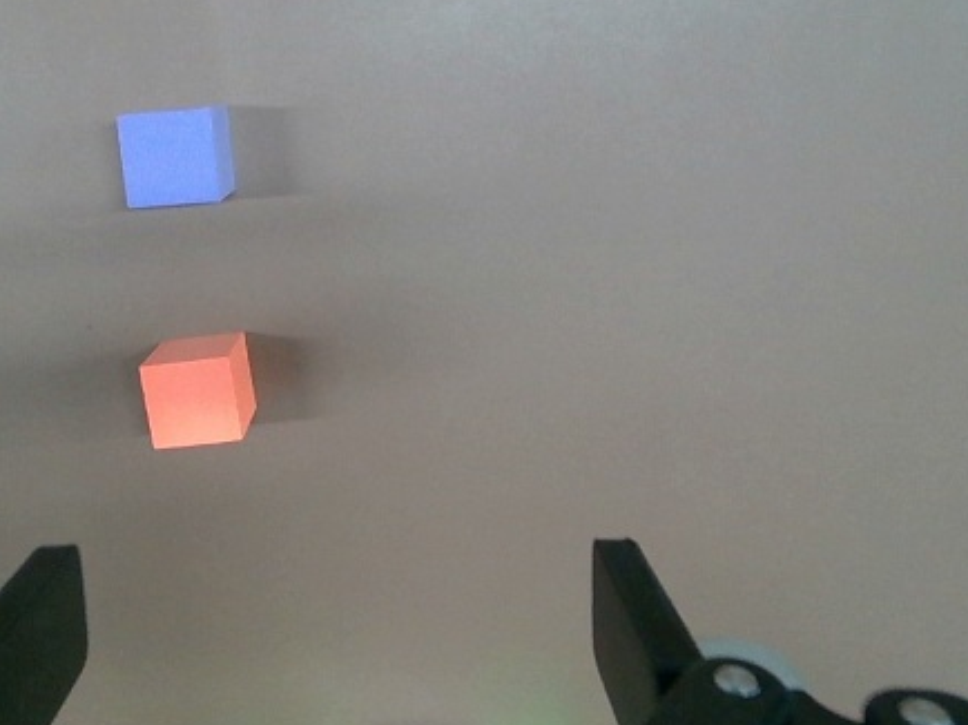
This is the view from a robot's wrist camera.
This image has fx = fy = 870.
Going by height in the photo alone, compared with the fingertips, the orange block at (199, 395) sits higher.
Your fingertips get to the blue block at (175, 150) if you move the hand 12.5 centimetres left, 7.3 centimetres up and 39.5 centimetres forward.
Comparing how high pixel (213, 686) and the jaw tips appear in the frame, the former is lower.
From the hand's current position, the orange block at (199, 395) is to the left.
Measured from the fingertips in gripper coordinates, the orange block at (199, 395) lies 11.8 centimetres left, 9.2 centimetres down and 41.1 centimetres forward.
